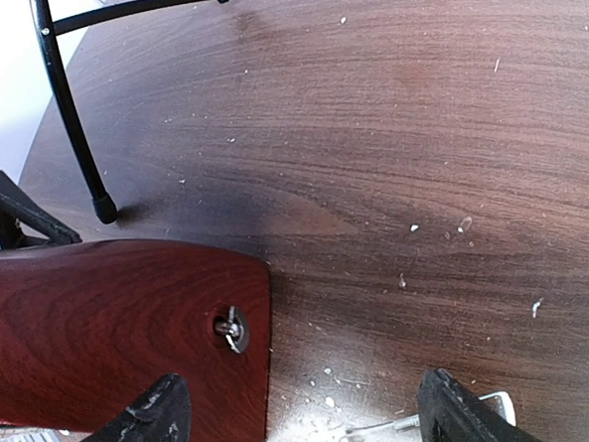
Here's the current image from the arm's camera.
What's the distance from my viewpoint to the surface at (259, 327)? It's 6.4 in away.
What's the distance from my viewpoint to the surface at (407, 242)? It's 5.8 in away.
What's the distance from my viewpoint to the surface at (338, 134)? It's 7.1 in away.
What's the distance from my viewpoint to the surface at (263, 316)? It's 6.5 in away.
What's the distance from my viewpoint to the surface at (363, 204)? It's 6.4 in away.
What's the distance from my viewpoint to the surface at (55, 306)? It's 3.8 in away.
